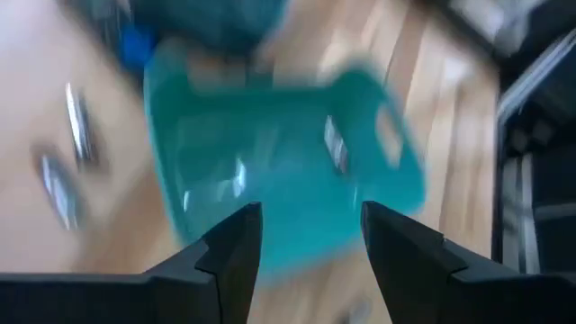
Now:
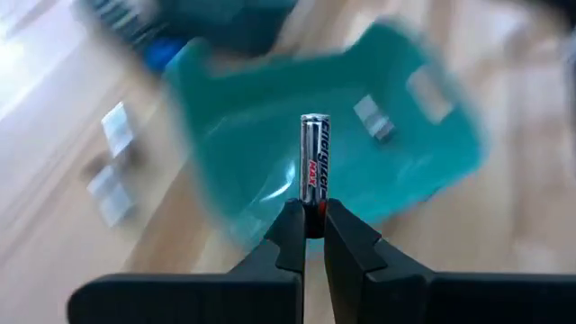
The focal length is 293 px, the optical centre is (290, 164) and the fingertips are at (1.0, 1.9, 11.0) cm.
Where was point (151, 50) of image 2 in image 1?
[122, 41]
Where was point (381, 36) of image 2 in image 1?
[353, 80]
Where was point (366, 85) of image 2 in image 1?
[332, 112]
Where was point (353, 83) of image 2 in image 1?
[320, 108]
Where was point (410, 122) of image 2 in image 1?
[367, 155]
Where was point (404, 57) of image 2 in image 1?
[371, 97]
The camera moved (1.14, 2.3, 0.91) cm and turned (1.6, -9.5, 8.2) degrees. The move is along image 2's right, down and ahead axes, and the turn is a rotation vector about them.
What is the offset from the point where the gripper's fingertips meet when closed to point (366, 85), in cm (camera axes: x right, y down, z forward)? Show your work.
Match in image 1: (332, 112)
Lens distortion: small
Corrected for the turn = (332, 112) rotated by (-1.6, 9.5, -8.2) degrees = (375, 109)
Parallax in y = 109 - 85 = 24 px
Pixels from centre = 109 - 164 = -55 px
Depth = (focal length * move down - pixels from centre * move ahead) / parallax = (293 * 2.3 - (-55) * 0.91) / 24 = (673.9 - (-50.05)) / 24 = 723.95 / 24 = 30.2 cm
Right of the camera: about 8.0 cm
Down from the camera: about -8.3 cm
From the fingertips = (right, down, depth) - fingertips = (8.0, -8.3, 30.2) - (1.0, 1.9, 11.0) = (7.0, -10.2, 19.2) cm
Would closing now pinch that exact spot? no
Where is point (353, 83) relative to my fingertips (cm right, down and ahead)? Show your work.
Match in image 1: (320, 108)
Lens distortion: small
Corrected for the turn = (320, 108) rotated by (-1.6, 9.5, -8.2) degrees = (362, 108)
Parallax in y = 108 - 83 = 25 px
Pixels from centre = 108 - 164 = -56 px
Depth = (focal length * move down - pixels from centre * move ahead) / parallax = (293 * 2.3 - (-56) * 0.91) / 25 = (673.9 - (-50.96)) / 25 = 724.86 / 25 = 29.0 cm
Right of the camera = (x - centre x) * depth / focal length = (353 - 290) * 29.0 / 293 = 6.2 cm
Down from the camera = (y - centre y) * depth / focal length = (83 - 164) * 29.0 / 293 = -8.0 cm
From the fingertips = (right, down, depth) - fingertips = (6.2, -8.0, 29.0) - (1.0, 1.9, 11.0) = (5.2, -9.9, 18.0) cm
Would closing now pinch that exact spot? no
